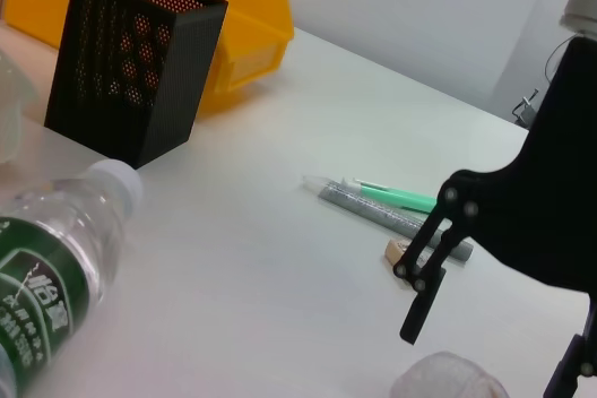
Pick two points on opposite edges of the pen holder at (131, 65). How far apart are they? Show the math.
Physical size: about 9.6 cm
Edges: (60, 43), (203, 85)
Apparent size = sqrt((203 - 60)^2 + (85 - 43)^2) = 149 px
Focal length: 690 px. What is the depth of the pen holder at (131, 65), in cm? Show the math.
Distance from the camera = focal length * physical size / apparent size = 690 * 9.6 / 149 = 44.5 cm
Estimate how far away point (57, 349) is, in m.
0.25
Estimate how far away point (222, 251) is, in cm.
39.9
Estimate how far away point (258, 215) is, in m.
0.45
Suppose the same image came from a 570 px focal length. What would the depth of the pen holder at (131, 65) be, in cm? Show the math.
Distance from the camera = focal length * physical size / apparent size = 570 * 9.6 / 149 = 36.7 cm
